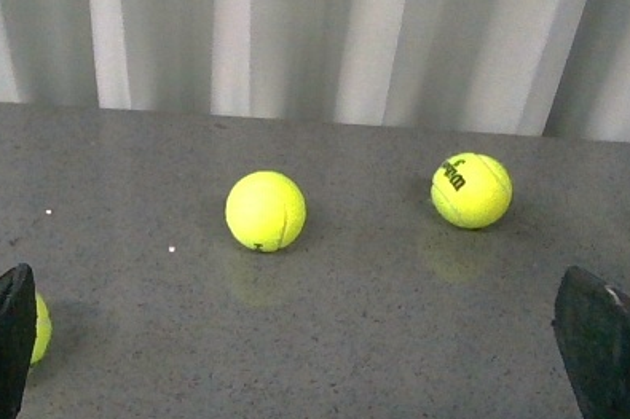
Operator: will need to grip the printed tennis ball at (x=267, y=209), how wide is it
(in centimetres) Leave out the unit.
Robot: 6.6
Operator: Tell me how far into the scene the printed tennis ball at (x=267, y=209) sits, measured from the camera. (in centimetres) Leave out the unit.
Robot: 51.4
